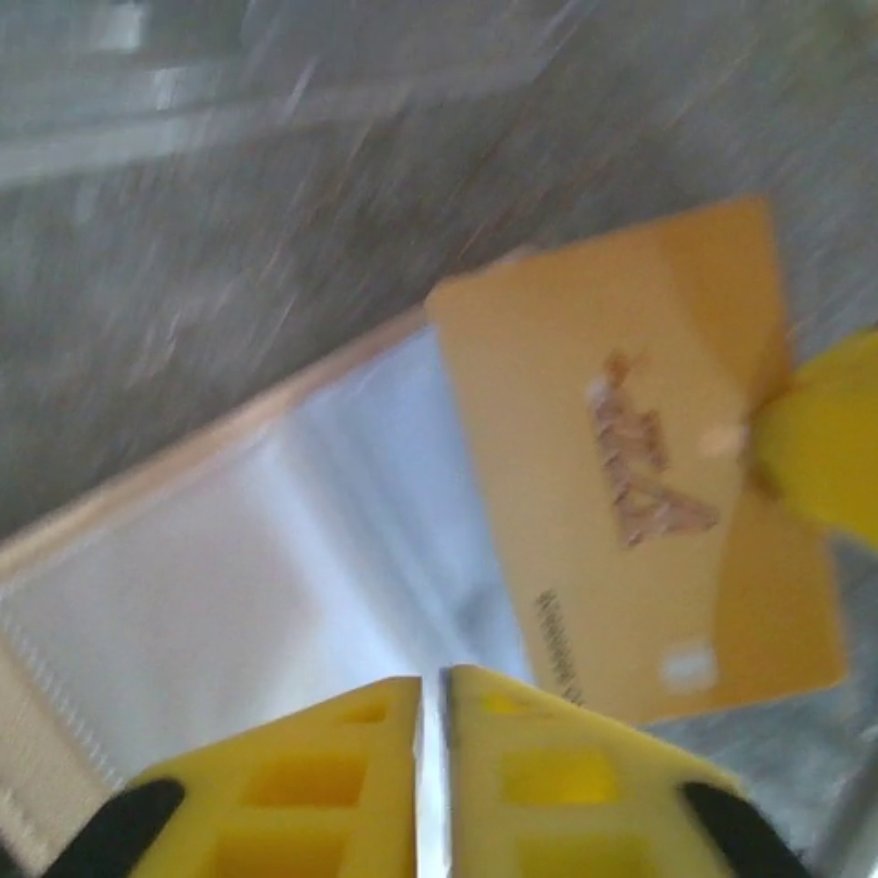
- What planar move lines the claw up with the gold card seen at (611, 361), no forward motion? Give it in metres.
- 0.029 m right; 0.032 m up
